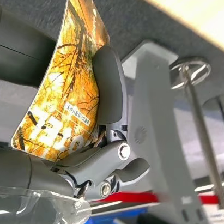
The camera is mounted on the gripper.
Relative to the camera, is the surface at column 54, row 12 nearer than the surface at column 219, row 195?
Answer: Yes.
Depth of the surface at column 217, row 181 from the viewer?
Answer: 1.6 m.
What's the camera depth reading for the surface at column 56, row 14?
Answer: 1.2 m.
